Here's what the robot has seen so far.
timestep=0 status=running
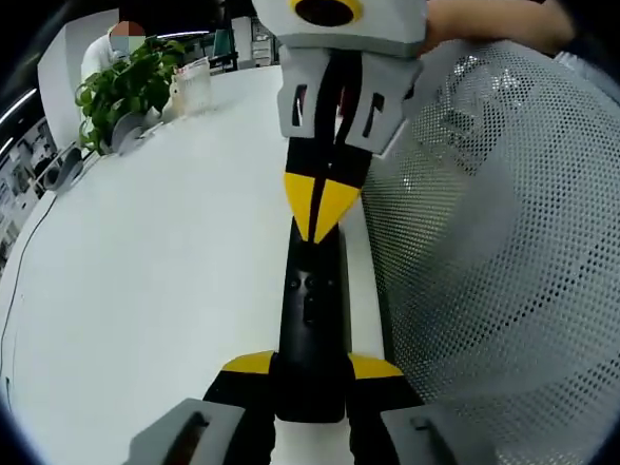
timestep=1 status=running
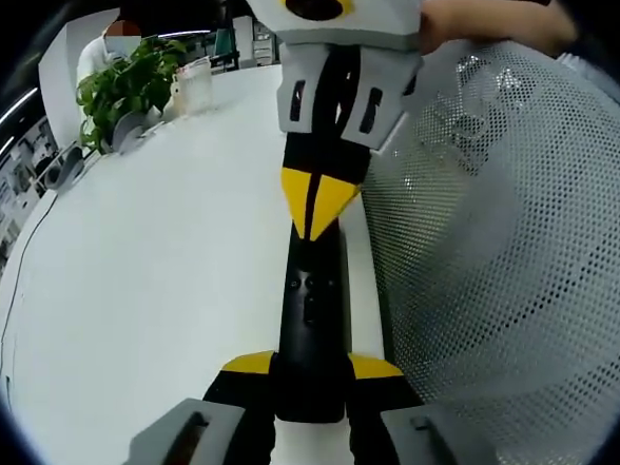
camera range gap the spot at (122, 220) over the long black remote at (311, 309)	75 mm
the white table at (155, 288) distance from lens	154 mm
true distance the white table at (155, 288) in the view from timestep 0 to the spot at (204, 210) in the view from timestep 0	95 mm
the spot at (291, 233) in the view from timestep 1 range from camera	178 mm
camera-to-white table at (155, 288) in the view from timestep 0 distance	154 mm
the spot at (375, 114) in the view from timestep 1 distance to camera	106 mm
